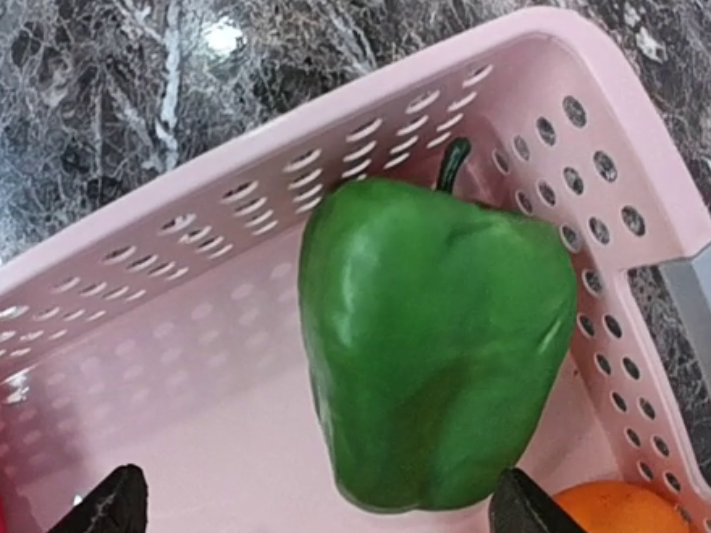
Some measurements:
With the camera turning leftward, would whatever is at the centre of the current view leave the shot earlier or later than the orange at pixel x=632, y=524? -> Later.
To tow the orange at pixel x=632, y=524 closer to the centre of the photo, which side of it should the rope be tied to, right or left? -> Left.
